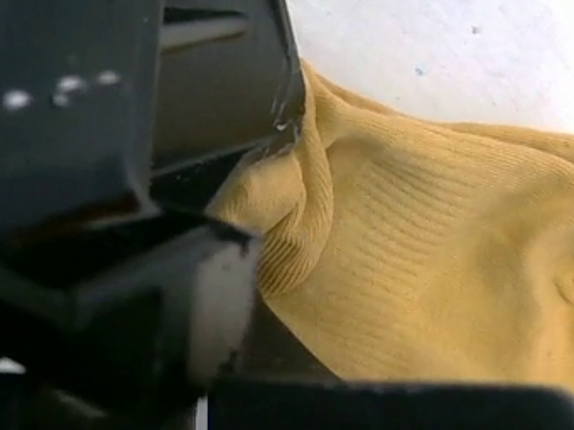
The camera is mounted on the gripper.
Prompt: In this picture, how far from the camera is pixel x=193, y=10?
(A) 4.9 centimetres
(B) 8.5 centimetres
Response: (B)

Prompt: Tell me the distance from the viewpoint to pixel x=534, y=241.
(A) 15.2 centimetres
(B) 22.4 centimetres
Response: (A)

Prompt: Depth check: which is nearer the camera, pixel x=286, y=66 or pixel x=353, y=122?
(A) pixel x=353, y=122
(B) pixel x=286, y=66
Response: (B)

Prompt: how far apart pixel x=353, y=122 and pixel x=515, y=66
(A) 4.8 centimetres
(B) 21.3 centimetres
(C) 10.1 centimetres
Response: (A)

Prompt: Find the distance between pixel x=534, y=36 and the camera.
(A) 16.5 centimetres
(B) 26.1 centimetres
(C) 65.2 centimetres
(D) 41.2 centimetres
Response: (A)

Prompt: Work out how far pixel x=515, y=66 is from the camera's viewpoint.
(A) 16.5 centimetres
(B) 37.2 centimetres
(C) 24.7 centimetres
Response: (A)

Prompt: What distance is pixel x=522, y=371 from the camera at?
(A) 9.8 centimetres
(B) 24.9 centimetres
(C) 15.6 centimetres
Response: (C)

